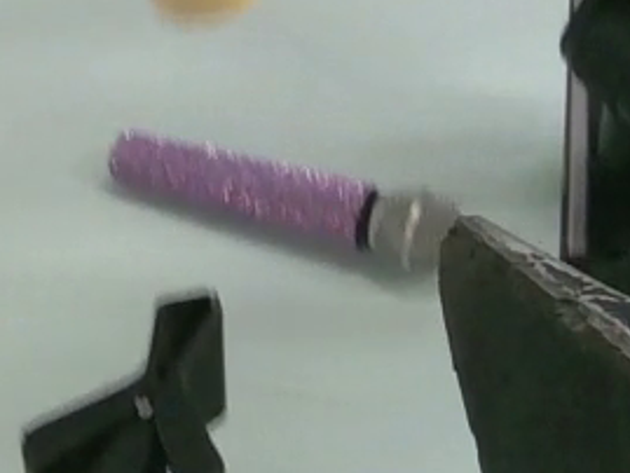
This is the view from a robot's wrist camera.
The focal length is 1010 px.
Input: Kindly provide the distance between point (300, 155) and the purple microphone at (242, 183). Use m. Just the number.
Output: 0.068
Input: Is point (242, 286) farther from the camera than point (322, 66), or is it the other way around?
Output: point (322, 66)
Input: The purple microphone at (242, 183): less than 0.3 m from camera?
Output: no
